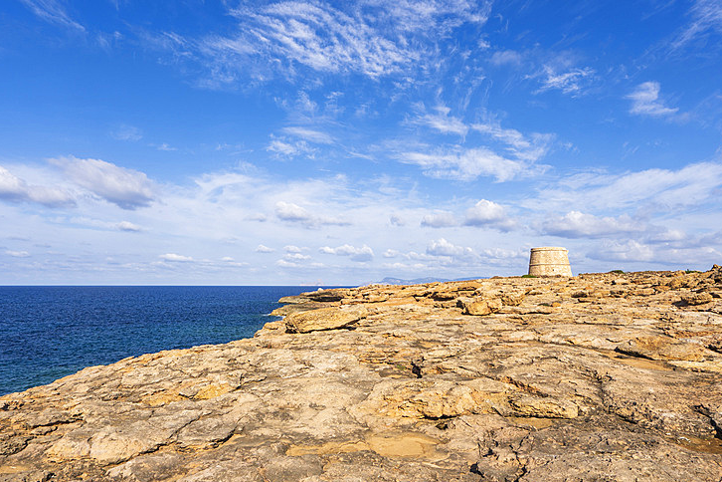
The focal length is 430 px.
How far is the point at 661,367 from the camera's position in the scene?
1403 centimetres

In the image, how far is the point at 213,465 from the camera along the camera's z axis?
924cm

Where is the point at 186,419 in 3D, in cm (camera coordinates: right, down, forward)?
(-448, 459, 1179)

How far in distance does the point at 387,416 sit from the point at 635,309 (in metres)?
17.6

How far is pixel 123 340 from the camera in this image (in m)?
63.6

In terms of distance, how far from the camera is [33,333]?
7031 cm

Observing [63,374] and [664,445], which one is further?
[63,374]

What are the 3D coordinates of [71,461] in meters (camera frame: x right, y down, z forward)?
(-6.18, 4.69, 9.92)

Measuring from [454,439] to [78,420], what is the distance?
32.3 ft

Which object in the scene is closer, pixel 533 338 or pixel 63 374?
pixel 533 338

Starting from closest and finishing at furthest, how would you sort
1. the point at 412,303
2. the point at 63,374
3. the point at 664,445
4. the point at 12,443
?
the point at 664,445, the point at 12,443, the point at 412,303, the point at 63,374

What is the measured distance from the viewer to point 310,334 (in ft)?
73.1

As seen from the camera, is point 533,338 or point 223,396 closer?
point 223,396

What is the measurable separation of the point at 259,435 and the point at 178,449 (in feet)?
5.83

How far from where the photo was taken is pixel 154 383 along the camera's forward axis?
14838mm

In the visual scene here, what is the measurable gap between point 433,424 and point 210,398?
6.63 m

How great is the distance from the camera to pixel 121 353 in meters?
53.2

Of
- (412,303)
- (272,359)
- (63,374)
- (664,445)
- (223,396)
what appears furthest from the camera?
(63,374)

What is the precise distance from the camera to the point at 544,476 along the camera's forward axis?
325 inches

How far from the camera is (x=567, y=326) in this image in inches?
785

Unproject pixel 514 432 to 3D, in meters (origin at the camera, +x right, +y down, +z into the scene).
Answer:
(3.60, 4.44, 10.38)

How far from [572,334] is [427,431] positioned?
32.8 feet

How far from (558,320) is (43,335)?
74.5 meters
